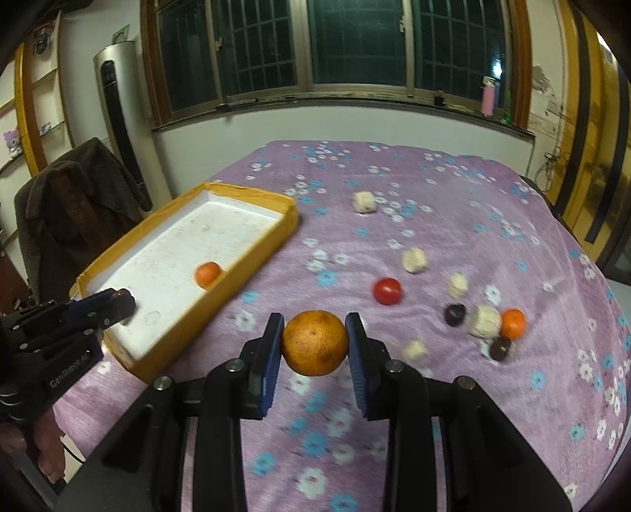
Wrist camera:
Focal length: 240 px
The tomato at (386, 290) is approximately 3 cm in width.
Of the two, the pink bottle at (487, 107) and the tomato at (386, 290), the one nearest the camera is the tomato.
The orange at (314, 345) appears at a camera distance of 10 cm.
